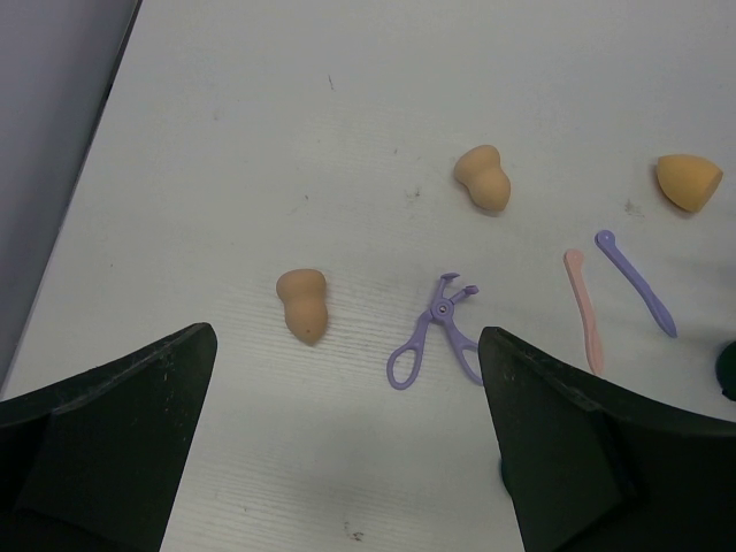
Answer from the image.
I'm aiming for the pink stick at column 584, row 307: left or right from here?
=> Right.
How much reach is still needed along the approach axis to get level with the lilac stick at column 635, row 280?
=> ~16.2 cm.
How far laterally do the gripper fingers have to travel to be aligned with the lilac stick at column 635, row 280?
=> 23.6 cm to the right.
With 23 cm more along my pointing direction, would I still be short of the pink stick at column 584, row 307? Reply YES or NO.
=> NO.
